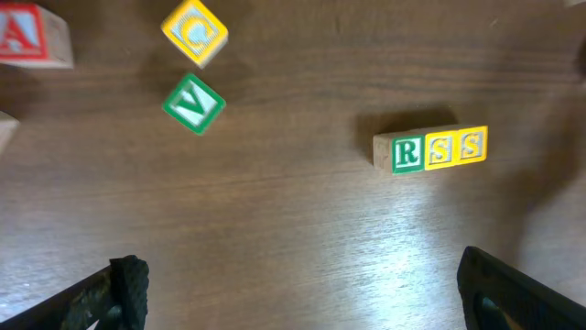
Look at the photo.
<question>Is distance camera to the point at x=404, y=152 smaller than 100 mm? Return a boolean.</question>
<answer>false</answer>
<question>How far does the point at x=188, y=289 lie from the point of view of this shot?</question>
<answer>253 mm</answer>
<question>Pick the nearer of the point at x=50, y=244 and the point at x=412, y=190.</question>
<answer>the point at x=50, y=244</answer>
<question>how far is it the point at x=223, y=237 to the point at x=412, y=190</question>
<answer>181 mm</answer>
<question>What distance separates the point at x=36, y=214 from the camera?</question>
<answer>215 mm</answer>
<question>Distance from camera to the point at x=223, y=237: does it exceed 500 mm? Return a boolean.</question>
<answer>false</answer>
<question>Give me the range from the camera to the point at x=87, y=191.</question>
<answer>220 mm</answer>
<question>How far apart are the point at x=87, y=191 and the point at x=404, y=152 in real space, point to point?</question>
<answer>246 mm</answer>
